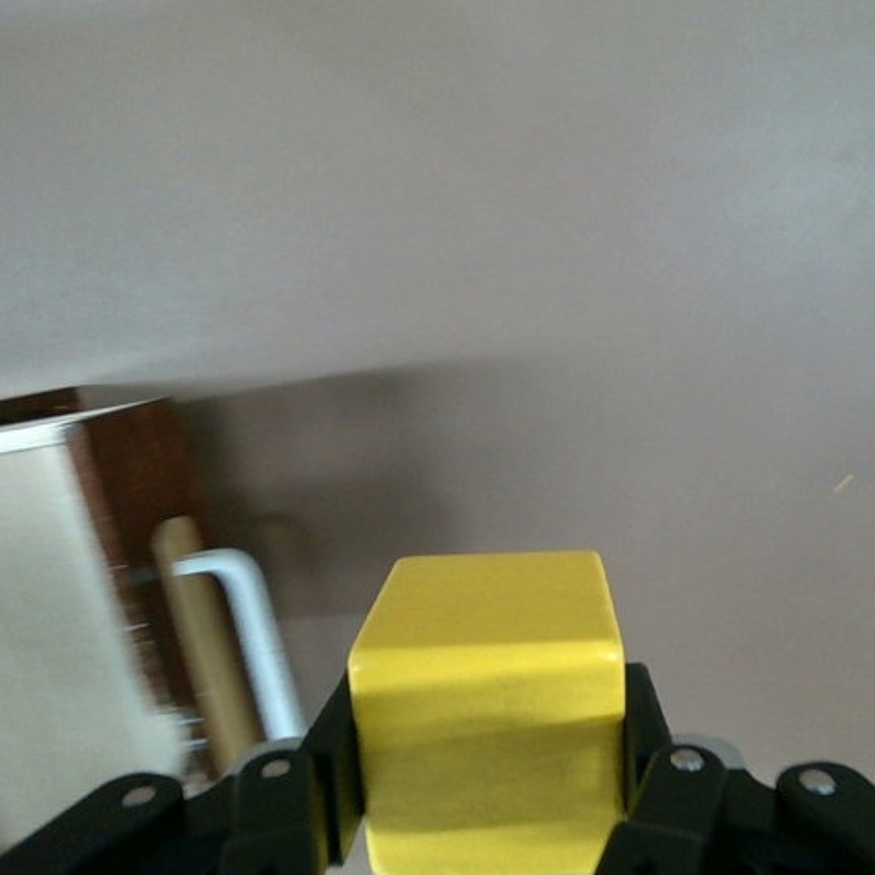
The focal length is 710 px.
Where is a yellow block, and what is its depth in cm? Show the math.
Pixel: (489, 657)
Opposite edges: (356, 713), (622, 713)
Size in pixels = 622 - 356 = 266 px
True size ≈ 4.8 cm
Depth = focal length × true size / size in pixels = 710 × 4.8 / 266 = 12.8 cm
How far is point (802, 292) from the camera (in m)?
0.434
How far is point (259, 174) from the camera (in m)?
0.446
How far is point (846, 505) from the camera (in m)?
0.460
